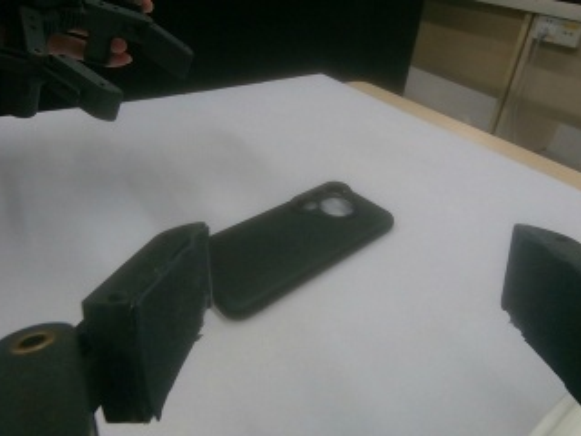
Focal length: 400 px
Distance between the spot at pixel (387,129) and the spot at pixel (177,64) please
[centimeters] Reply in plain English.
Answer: The actual distance between the spot at pixel (387,129) and the spot at pixel (177,64) is close to 27.2cm.
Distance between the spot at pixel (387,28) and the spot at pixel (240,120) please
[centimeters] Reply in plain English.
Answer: The actual distance between the spot at pixel (387,28) and the spot at pixel (240,120) is close to 117.8cm.
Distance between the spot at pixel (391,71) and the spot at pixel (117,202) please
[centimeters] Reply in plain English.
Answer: The actual distance between the spot at pixel (391,71) and the spot at pixel (117,202) is close to 137.3cm.
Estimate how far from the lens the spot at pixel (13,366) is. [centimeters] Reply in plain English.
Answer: The distance from the camera to the spot at pixel (13,366) is 5.8cm.
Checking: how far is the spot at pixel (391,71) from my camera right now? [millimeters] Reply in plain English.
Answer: The range from the camera to the spot at pixel (391,71) is 1489mm.
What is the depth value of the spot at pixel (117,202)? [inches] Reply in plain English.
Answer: The spot at pixel (117,202) appears at a camera distance of 13.8in.
